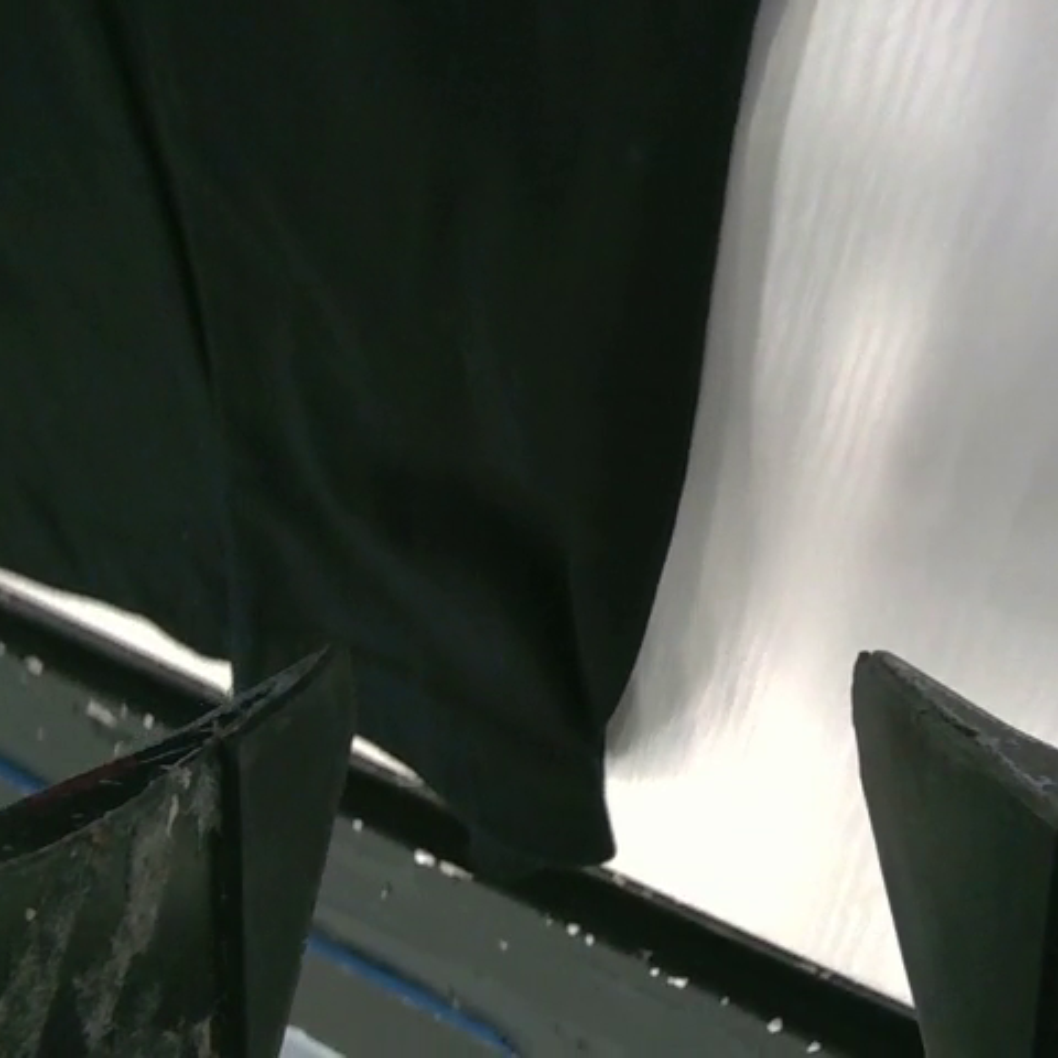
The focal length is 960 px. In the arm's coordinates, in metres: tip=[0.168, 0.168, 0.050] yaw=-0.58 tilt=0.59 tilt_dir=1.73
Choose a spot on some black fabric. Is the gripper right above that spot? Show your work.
Black fabric: pixel (272, 254)
Spot straight below the gripper: (689, 561)
Offset right in the image ≈ -0.087 m
Offset up in the image ≈ 0.052 m
Image right, in the arm's axes = (cos(yaw), sin(yaw)) = (cos(-0.58), sin(-0.58)) = (0.836, -0.548)
Image up, in the arm's axes = (-sin(yaw), cos(yaw)) = (0.548, 0.836)
Move = offset right × image right + offset up × image up = -0.087 × (0.836, -0.548) + 0.052 × (0.548, 0.836) = (-0.044, 0.091) m
New position = tip + move = (0.168, 0.168) + (-0.044, 0.091) = (0.124, 0.259) m
Distance to move = √((-0.044)² + 0.091²) = 0.101 m
Lined up (within 0.02 m)? 0.101 ≥ 0.02, so no
